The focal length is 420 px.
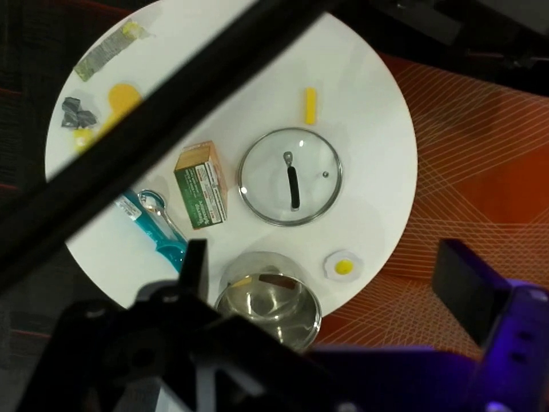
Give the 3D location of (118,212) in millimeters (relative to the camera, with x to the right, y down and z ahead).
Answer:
(-262, 11, 687)

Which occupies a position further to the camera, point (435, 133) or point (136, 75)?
point (435, 133)

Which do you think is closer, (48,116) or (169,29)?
(169,29)

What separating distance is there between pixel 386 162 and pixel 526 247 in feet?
2.07

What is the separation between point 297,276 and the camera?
0.71 meters

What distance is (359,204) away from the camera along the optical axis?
0.72m

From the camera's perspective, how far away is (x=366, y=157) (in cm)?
69.1

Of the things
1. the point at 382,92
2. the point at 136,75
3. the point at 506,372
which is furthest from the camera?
the point at 382,92

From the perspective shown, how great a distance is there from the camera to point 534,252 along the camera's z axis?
1.11 meters

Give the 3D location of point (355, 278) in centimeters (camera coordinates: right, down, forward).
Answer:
(14.6, 13.3, 77.7)

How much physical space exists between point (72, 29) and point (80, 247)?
2.688 ft

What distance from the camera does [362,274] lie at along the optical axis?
77.7 cm

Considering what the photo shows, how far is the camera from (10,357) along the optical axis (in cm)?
164.5

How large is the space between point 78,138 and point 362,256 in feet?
1.69

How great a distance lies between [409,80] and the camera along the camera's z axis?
0.97 meters

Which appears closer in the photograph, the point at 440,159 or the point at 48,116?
the point at 440,159

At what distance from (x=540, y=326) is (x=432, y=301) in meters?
1.03

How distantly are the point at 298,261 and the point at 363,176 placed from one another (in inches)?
7.37

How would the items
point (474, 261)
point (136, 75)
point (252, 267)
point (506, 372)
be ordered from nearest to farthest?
point (506, 372)
point (474, 261)
point (136, 75)
point (252, 267)

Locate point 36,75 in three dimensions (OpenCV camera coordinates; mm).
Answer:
(-731, -403, 1239)

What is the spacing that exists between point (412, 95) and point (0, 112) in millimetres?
1217

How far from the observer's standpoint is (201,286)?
12.9 centimetres

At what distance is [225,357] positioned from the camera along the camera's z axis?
0.09 meters
